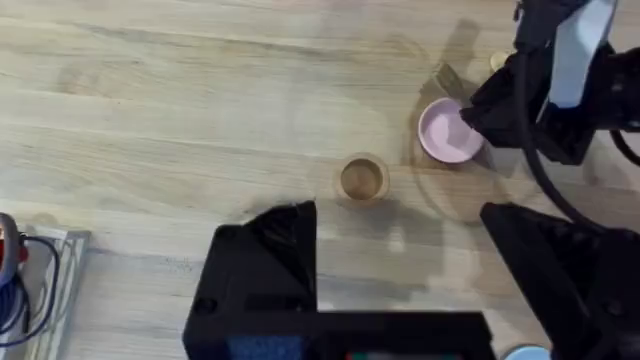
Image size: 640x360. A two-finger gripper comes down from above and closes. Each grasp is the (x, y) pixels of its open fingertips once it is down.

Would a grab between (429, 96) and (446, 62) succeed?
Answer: Yes

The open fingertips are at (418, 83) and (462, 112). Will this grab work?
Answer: No

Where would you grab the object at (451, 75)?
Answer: [[440, 100], [451, 64]]

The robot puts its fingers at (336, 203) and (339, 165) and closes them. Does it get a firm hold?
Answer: No

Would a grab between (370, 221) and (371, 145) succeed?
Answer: Yes

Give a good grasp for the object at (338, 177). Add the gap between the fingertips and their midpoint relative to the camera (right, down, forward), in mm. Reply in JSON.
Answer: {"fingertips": [[332, 159], [384, 206]], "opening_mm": 79, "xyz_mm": [47, -1, 410]}

